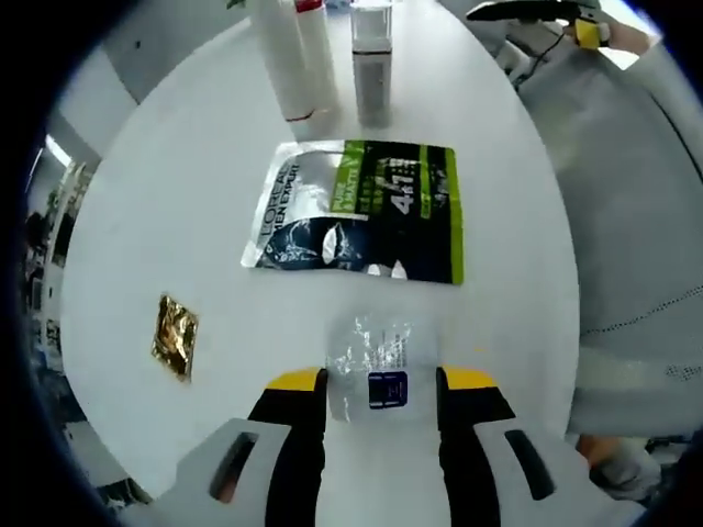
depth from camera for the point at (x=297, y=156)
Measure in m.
0.177 m
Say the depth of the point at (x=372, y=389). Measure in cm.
11.7 cm
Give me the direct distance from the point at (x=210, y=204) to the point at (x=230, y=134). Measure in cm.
9.9 cm
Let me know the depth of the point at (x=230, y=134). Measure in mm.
196 mm
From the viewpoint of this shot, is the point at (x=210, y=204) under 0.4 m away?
yep
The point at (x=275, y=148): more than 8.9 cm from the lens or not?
yep
